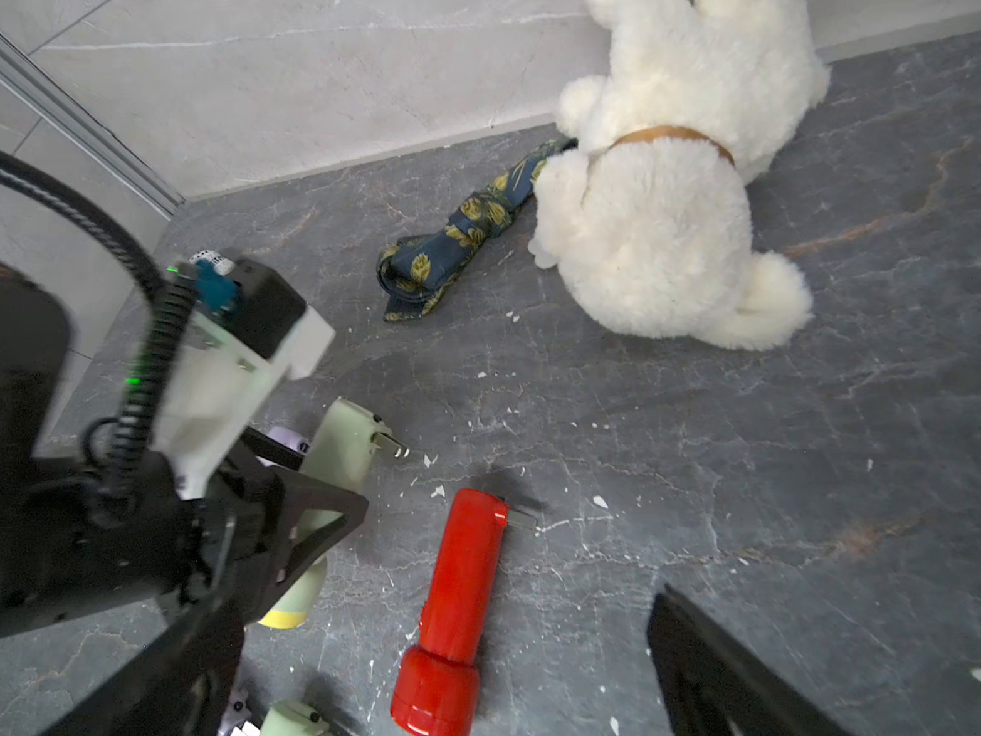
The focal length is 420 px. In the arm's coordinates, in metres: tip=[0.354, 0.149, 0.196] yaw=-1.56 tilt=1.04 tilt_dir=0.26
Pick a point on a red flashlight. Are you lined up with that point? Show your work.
Red flashlight: pixel (433, 705)
Spot straight below the gripper: (575, 624)
Gap right in the picture ≈ -0.069 m
Gap up in the picture ≈ -0.034 m
Picture right, in the arm's axes = (cos(yaw), sin(yaw)) = (cos(-1.56), sin(-1.56)) = (0.011, -1.000)
Picture up, in the arm's axes = (-sin(yaw), cos(yaw)) = (1.000, 0.011)
Move = gap right × picture right + gap up × picture up = -0.069 × (0.011, -1.000) + (-0.034) × (1.000, 0.011) = (-0.035, 0.069) m
New position = tip + move = (0.354, 0.149) + (-0.035, 0.069) = (0.319, 0.218) m
Length of the move = √((-0.035)² + 0.069²) = 0.077 m
Lined up (within 0.02 m)? 0.077 ≥ 0.02, so no
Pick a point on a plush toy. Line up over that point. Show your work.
Plush toy: pixel (684, 123)
Spot straight below the gripper: (575, 624)
Gap right in the picture ≈ 0.107 m
Gap up in the picture ≈ 0.231 m
Picture right, in the arm's axes = (cos(yaw), sin(yaw)) = (cos(-1.56), sin(-1.56)) = (0.011, -1.000)
Picture up, in the arm's axes = (-sin(yaw), cos(yaw)) = (1.000, 0.011)
Move = gap right × picture right + gap up × picture up = 0.107 × (0.011, -1.000) + 0.231 × (1.000, 0.011) = (0.232, -0.104) m
New position = tip + move = (0.354, 0.149) + (0.232, -0.104) = (0.586, 0.045) m
Length of the move = √(0.232² + (-0.104)²) = 0.254 m
Lined up already (within 0.02 m)? 0.254 ≥ 0.02, so no
